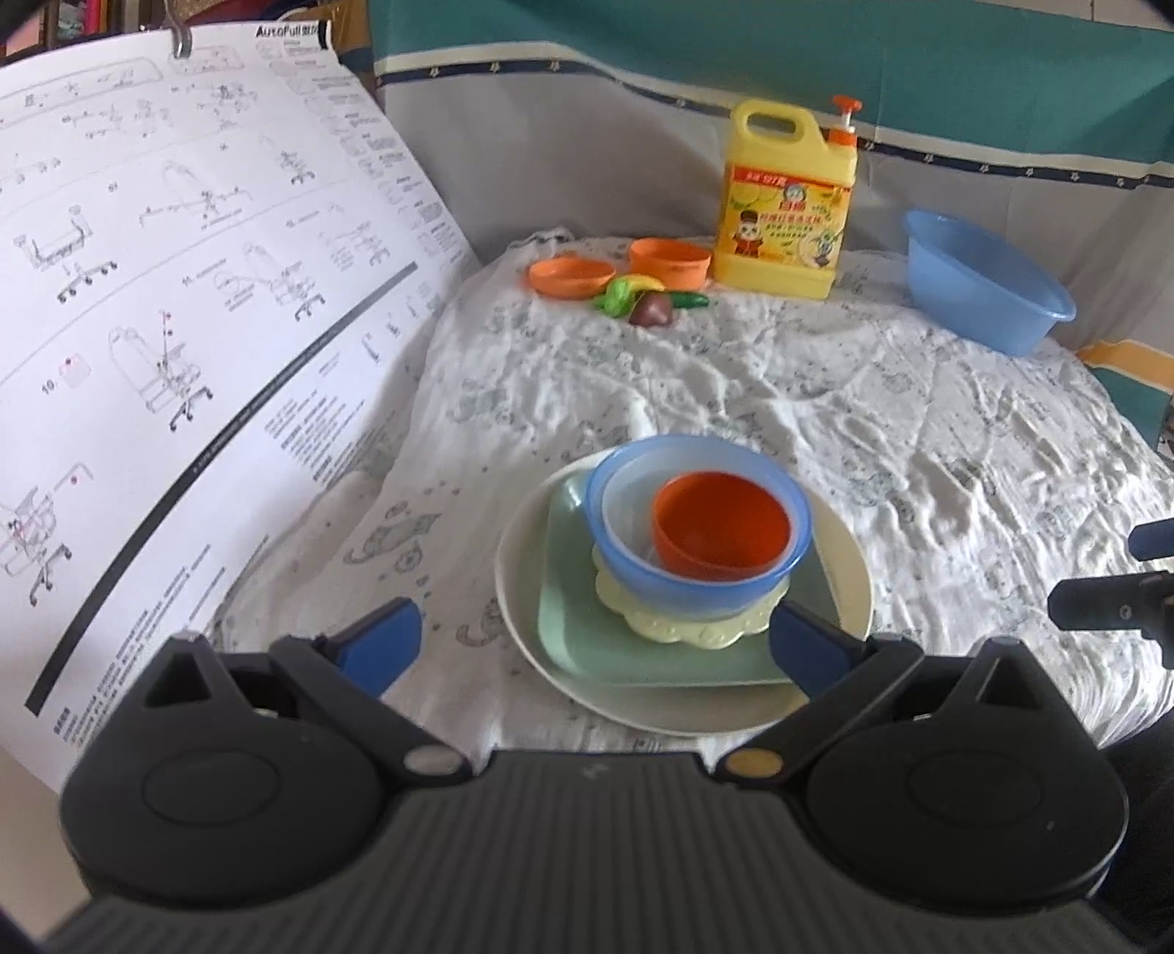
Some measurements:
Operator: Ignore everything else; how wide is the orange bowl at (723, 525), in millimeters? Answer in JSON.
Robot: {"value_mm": 66}
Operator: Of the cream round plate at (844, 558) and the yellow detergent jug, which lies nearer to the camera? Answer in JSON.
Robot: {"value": "cream round plate"}
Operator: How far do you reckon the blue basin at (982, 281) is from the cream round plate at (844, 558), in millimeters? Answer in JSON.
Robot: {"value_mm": 456}
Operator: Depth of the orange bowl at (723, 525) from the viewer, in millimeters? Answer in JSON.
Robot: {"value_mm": 263}
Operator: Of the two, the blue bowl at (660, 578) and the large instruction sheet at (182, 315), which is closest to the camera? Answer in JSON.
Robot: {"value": "blue bowl"}
